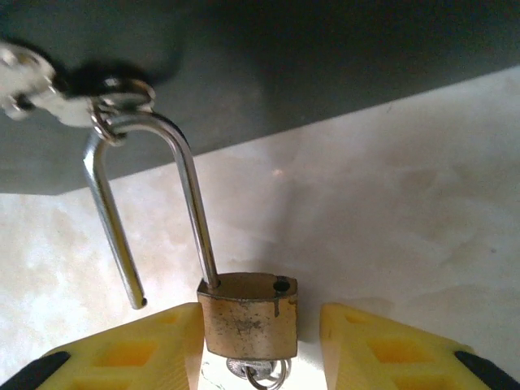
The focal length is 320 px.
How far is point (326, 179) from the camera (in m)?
0.105
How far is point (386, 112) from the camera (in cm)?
9.8
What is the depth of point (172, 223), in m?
0.133
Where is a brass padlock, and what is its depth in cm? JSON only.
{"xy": [249, 312], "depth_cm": 9.2}
